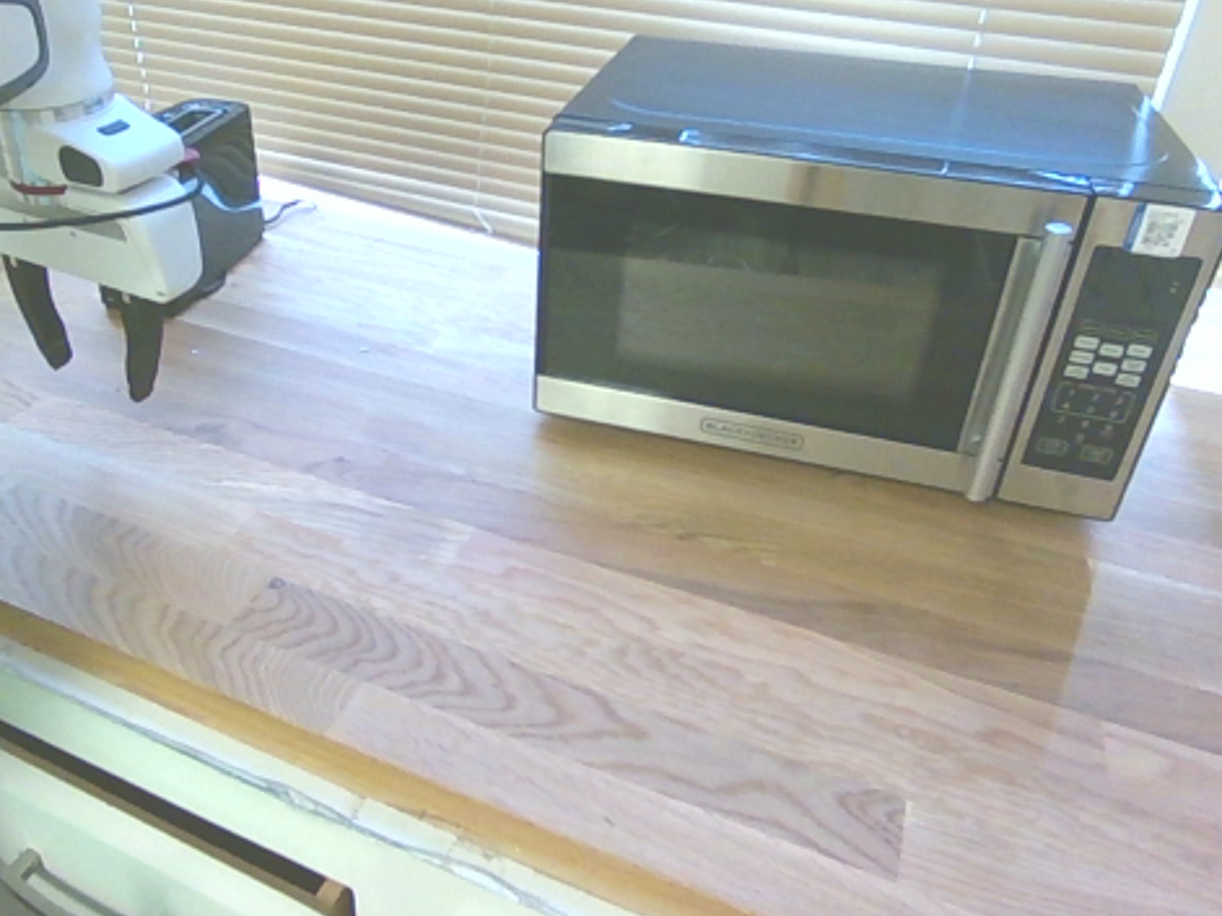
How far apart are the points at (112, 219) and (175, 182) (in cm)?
4.5
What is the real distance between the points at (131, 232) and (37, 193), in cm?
6.7
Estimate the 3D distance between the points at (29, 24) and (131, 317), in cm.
20.4
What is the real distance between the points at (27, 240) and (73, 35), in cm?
15.7
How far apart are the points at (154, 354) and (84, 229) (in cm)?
10.2
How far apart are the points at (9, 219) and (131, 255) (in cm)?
10.8
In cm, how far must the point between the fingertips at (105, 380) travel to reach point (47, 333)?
5.2
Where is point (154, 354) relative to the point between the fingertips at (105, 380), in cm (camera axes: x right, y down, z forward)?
4.9, -1.9, -3.8
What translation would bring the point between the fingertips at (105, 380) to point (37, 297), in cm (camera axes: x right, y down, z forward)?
-3.9, -6.0, -2.4
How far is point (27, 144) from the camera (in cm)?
61.8
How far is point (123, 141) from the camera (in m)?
0.63
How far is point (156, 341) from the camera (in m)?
0.72
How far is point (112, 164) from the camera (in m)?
0.61
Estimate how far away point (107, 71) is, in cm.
64.5
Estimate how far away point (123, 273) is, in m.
0.67
